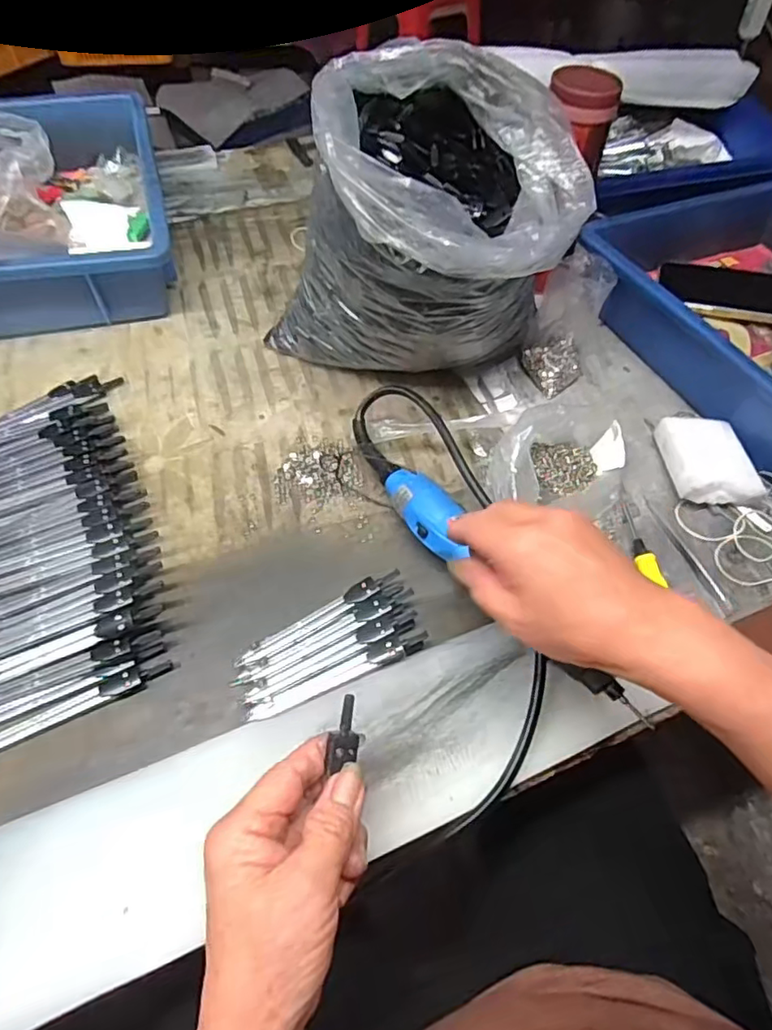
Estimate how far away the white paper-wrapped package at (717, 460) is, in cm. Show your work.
Edge pixels: (655, 428), (766, 495)
Physical size ≈ 10.6 cm
Size in pixels = √((766 - 655)² + (495 - 428)²) = 130 px
Focal length ≈ 590 px
Distance = focal length · physical size / size in pixels = 590 · 10.6 / 130 = 48.1 cm
